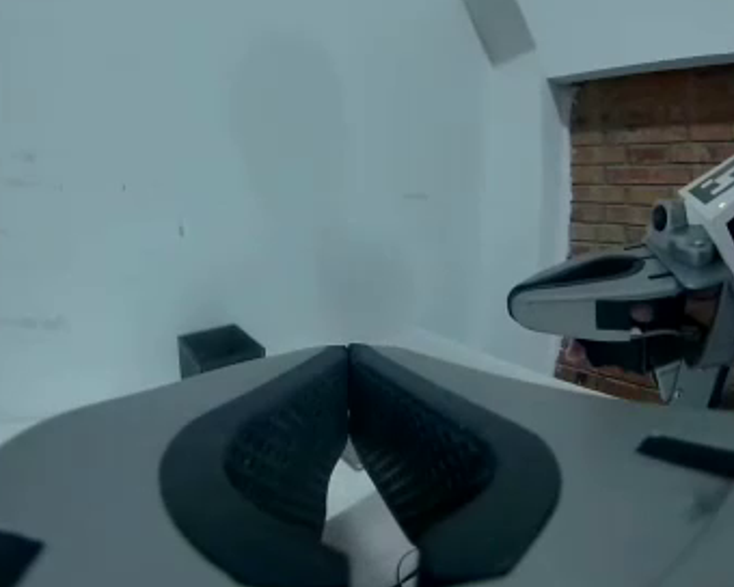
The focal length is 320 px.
Measured in 3D, the distance from the spot at pixel (460, 128) to the spot at pixel (70, 266) is 89.6 cm.
Measured in 3D, the distance from the spot at pixel (113, 169) to the spot at pixel (322, 329) is 44.6 cm.
Measured in 3D, the distance from the spot at pixel (266, 346) to the spot at pixel (344, 188) is 31.8 cm.
The nearer to the camera, of the spot at pixel (113, 169) and the spot at pixel (266, 346), is the spot at pixel (113, 169).
The spot at pixel (344, 188) lies at roughly 58.7 cm from the camera.
The depth of the spot at pixel (460, 128) is 78.7 cm.
